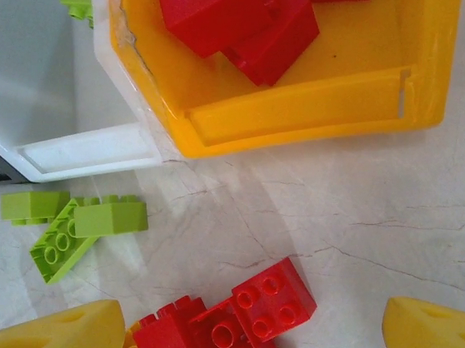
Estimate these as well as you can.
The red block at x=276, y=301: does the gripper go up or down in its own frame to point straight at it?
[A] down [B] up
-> [A] down
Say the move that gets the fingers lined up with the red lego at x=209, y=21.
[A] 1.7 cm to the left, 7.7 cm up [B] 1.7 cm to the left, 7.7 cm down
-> [A] 1.7 cm to the left, 7.7 cm up
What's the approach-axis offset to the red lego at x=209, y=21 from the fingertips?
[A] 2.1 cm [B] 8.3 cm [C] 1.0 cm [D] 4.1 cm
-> [B] 8.3 cm
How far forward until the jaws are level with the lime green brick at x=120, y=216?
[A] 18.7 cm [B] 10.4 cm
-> [B] 10.4 cm
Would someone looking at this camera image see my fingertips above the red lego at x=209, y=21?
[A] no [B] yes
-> [A] no
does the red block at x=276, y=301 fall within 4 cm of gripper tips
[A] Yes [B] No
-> [B] No
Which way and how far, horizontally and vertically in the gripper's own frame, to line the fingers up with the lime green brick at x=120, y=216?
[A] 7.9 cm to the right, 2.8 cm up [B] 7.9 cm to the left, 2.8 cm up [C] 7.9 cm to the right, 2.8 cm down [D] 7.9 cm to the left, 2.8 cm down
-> [D] 7.9 cm to the left, 2.8 cm down
